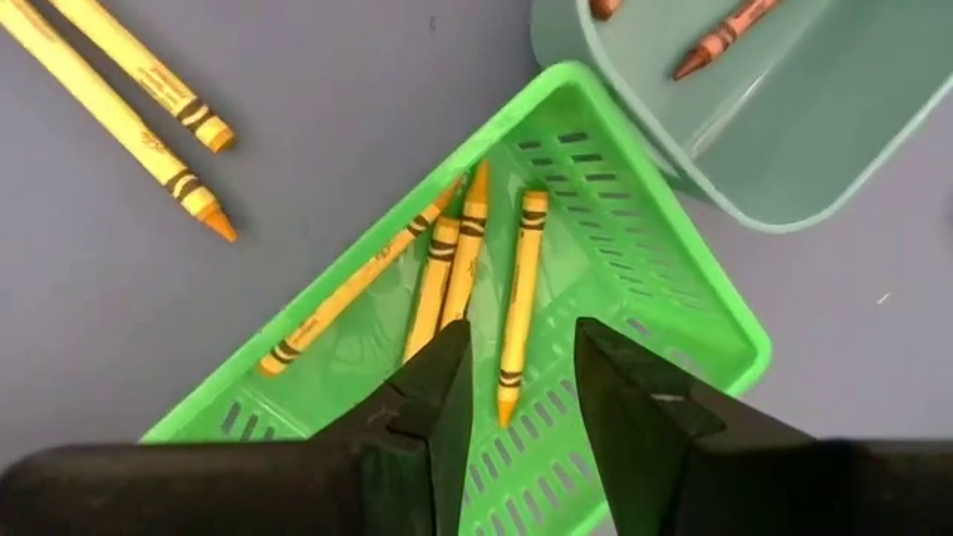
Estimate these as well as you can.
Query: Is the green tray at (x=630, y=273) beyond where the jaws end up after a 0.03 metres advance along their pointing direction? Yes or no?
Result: Yes.
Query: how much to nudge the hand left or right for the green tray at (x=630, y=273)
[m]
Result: right by 0.044
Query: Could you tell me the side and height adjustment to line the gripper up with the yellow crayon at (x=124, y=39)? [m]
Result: left by 0.105 / up by 0.067
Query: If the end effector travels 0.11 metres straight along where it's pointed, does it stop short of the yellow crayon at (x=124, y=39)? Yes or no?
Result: No.
